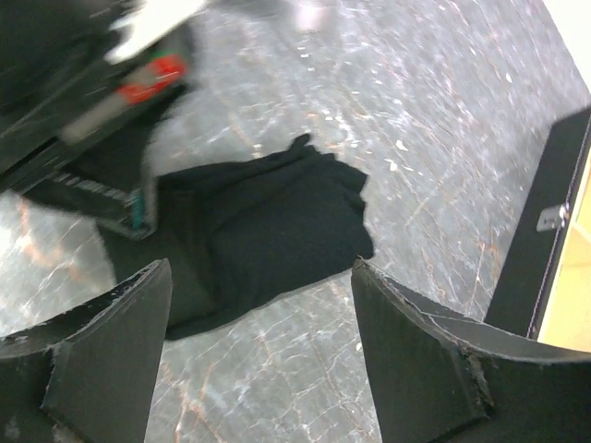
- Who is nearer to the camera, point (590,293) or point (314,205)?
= point (314,205)
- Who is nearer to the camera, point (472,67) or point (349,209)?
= point (349,209)
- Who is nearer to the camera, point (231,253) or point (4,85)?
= point (4,85)
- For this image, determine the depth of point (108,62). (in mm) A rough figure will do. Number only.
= 116
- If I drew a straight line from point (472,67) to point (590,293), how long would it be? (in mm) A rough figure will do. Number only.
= 254
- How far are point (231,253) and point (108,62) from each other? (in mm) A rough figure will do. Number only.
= 160
